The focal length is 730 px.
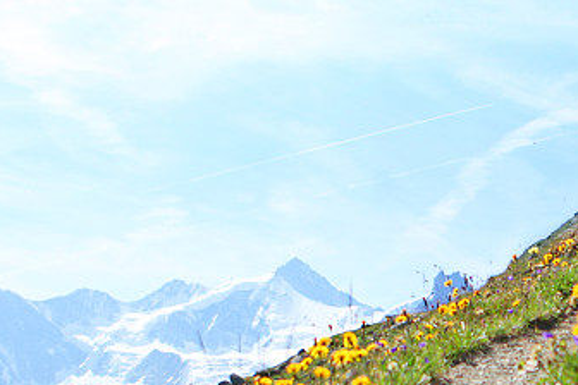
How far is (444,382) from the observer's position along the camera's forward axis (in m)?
8.11

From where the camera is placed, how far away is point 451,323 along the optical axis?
10548 mm

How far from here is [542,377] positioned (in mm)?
7341

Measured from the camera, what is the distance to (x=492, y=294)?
12543 millimetres

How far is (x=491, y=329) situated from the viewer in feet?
32.4

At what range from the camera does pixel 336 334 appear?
14125 millimetres

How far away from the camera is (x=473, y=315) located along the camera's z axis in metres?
11.1
